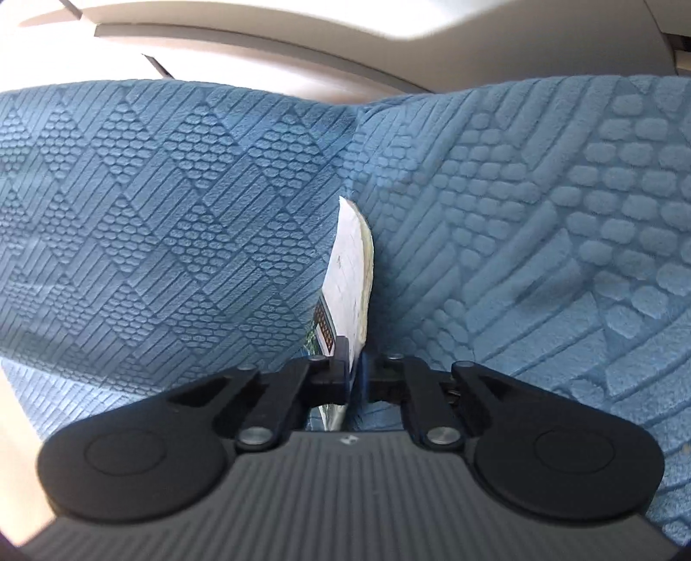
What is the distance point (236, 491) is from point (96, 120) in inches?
12.92

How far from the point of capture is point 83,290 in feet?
0.92

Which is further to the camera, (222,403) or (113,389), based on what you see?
(113,389)

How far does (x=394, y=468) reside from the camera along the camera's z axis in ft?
0.16

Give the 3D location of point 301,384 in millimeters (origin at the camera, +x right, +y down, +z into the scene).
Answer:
(-13, 30, 81)

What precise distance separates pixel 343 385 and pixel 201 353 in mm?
300

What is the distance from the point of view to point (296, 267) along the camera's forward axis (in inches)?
13.91

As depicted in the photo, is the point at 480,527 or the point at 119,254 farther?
the point at 119,254

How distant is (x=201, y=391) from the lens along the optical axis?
0.07m

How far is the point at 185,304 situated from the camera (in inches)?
12.65

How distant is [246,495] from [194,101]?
296 mm

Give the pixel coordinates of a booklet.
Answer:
(352, 275)

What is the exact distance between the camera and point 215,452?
48 mm

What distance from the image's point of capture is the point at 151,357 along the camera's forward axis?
0.31m

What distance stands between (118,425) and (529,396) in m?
0.10

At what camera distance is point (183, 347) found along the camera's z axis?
1.066ft

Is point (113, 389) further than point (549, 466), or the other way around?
point (113, 389)

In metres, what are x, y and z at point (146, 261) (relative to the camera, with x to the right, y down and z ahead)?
(-0.225, -0.010, 0.301)
